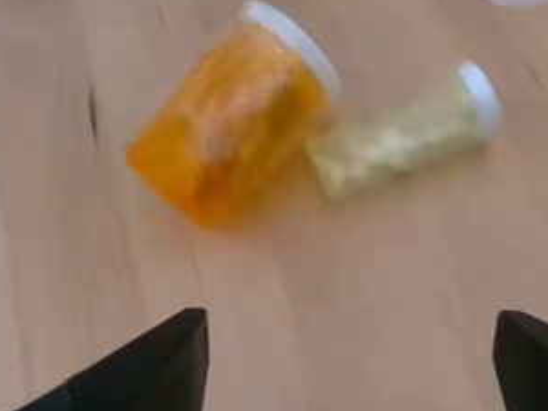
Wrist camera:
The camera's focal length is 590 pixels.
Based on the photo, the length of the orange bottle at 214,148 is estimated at seven centimetres.
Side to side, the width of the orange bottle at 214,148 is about four centimetres.
